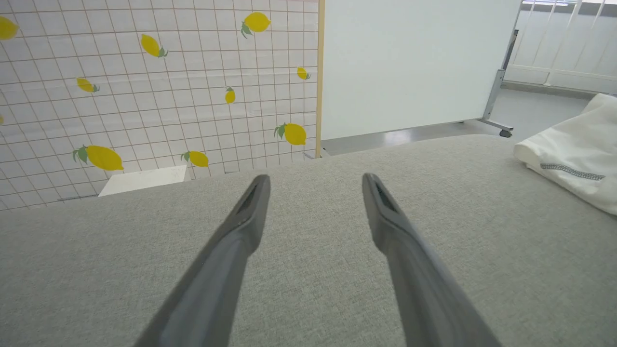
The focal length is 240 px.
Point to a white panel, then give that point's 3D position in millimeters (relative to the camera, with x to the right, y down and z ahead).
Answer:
(414, 68), at (507, -455, 1100)

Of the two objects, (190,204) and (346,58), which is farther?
(346,58)

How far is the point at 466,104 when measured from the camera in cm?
133.0

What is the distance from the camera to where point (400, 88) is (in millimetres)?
1126

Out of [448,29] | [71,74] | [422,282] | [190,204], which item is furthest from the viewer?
[448,29]

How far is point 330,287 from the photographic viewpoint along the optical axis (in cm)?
17.4

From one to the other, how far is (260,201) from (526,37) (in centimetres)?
354.1

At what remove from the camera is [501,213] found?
9.72 inches

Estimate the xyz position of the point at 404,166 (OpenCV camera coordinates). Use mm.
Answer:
(142, 2, 342)

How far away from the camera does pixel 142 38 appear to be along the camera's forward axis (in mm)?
591

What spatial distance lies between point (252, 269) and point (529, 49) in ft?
11.458

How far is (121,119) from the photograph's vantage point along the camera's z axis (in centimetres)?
66.3

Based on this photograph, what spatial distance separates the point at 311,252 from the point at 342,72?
0.927 metres

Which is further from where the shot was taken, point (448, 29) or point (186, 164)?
point (448, 29)

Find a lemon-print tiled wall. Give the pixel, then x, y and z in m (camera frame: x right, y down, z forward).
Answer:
[145,97], at (-0.457, -0.191, 0.656)

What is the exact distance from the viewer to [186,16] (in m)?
0.601

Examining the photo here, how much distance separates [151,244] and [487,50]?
5.300 ft

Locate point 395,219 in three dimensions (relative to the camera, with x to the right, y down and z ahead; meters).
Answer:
(0.032, 0.019, 0.083)

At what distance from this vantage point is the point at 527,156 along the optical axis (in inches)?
13.65
